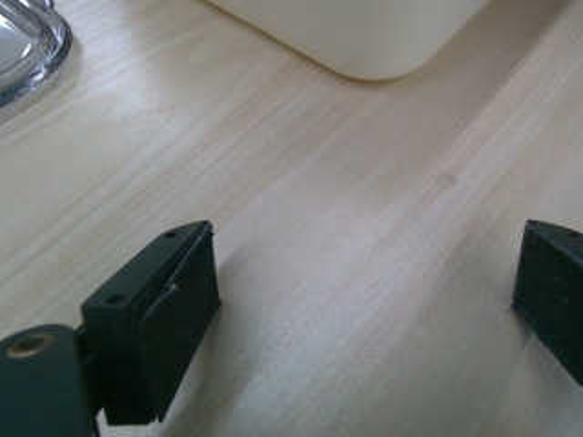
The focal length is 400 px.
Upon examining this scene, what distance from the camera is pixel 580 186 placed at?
0.114m

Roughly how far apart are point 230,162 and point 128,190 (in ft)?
0.104

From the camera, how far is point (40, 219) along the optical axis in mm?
123

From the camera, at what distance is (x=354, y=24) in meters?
0.122

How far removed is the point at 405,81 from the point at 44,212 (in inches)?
4.91

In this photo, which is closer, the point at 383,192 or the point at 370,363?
the point at 370,363

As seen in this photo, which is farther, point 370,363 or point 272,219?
point 272,219

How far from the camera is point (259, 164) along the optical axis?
0.126m

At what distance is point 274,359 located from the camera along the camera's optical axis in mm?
98

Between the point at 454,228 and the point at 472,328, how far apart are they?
0.029 meters

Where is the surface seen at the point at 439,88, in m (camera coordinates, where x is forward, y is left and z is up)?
(0.137, -0.053, 0.047)

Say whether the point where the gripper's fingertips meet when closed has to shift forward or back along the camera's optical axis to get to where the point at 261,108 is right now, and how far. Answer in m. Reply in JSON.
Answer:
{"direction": "forward", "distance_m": 0.026}

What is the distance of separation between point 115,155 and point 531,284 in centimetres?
12.4

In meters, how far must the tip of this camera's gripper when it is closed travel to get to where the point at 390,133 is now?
0.041

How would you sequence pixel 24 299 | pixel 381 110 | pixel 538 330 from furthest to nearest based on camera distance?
pixel 381 110, pixel 24 299, pixel 538 330

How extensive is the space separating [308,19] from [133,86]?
6.7 centimetres

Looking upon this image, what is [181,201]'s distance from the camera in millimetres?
122

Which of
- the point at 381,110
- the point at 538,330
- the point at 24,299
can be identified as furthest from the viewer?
the point at 381,110

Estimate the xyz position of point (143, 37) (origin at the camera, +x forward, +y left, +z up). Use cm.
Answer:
(16.1, 5.8, 7.1)

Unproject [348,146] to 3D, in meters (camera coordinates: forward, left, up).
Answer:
(0.127, -0.019, 0.023)

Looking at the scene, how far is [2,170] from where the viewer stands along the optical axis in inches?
5.25

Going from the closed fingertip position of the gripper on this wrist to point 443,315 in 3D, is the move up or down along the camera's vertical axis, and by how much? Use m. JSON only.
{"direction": "down", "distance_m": 0.018}

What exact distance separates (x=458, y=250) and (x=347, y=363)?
1.73 inches

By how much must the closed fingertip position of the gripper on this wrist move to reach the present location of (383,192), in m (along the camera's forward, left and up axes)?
(0.006, -0.008, 0.016)

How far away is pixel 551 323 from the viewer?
0.073 m

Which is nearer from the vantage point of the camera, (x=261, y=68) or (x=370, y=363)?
(x=370, y=363)

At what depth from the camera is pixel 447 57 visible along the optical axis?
0.144 metres
